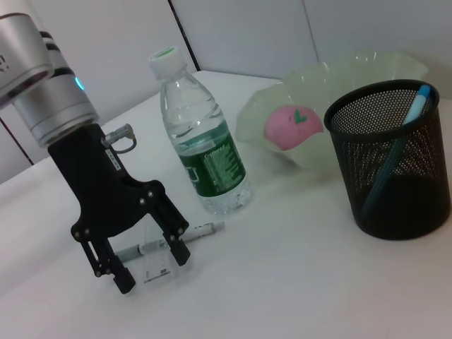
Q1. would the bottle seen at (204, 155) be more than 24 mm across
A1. Yep

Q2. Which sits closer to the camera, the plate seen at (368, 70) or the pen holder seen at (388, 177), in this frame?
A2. The pen holder

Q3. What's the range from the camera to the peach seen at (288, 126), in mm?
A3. 474 mm

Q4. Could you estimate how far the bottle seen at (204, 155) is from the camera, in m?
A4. 0.42 m

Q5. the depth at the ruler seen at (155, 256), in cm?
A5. 45 cm

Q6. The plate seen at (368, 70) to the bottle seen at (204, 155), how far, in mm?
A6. 257 mm

